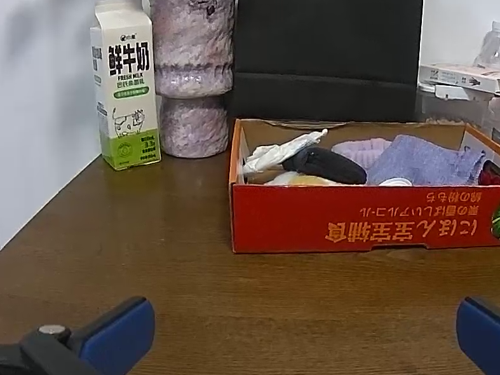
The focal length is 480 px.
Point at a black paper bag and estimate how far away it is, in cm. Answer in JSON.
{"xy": [331, 28], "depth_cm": 60.8}
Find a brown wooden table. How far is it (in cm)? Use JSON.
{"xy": [182, 288], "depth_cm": 38.1}
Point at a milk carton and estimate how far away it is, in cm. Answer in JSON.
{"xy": [125, 101], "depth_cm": 59.3}
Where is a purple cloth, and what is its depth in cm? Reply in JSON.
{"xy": [427, 163], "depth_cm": 51.0}
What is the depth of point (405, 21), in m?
0.595
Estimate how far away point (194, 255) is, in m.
0.432
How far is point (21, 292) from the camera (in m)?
0.353
